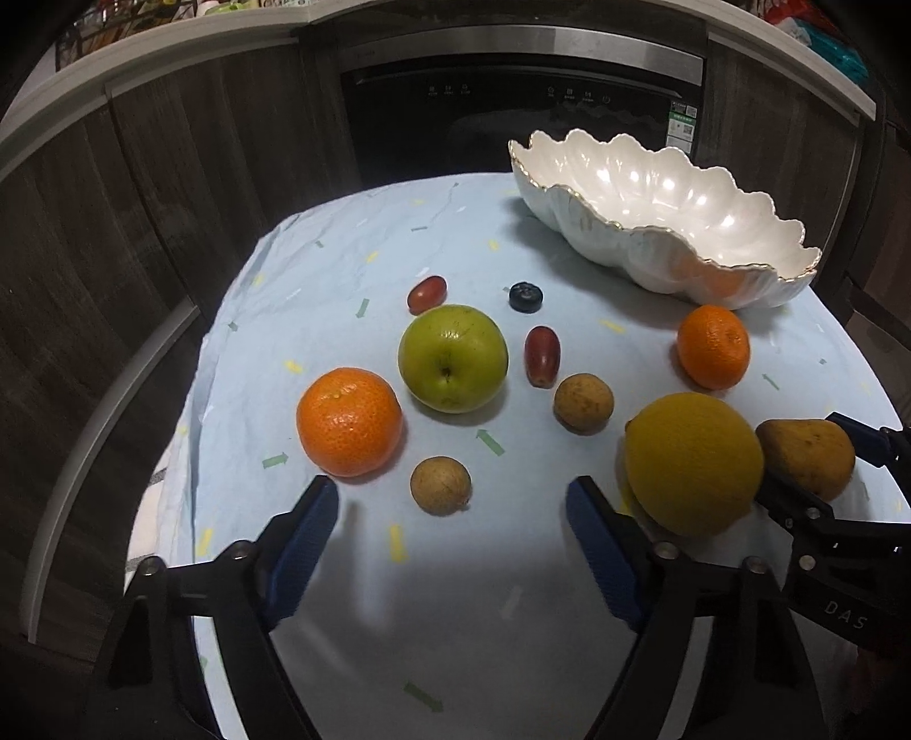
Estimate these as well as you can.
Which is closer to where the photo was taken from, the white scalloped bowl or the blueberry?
blueberry
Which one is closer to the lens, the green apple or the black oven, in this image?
green apple
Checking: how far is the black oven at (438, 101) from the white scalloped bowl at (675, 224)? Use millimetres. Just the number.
413
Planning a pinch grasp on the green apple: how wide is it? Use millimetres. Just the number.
45
